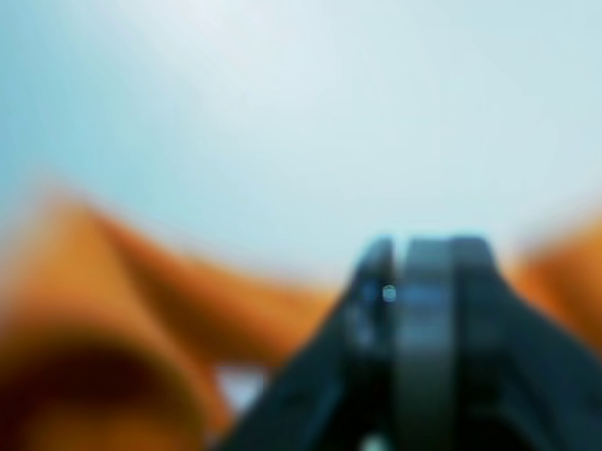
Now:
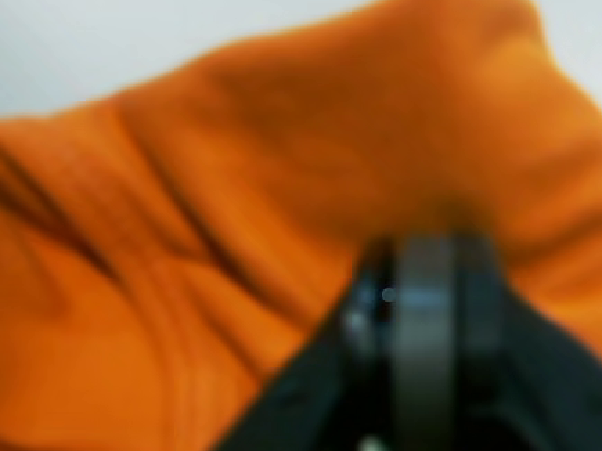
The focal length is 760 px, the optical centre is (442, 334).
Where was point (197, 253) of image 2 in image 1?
hidden
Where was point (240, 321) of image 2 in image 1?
out of view
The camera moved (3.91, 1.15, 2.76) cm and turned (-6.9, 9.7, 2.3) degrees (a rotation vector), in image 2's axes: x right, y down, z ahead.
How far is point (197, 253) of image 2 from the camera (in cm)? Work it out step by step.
In image 1: hidden, so can't triangulate
Estimated depth ~ 14.4 cm
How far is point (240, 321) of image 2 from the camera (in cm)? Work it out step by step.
In image 1: out of view, so can't triangulate
Estimated depth ~ 13.9 cm
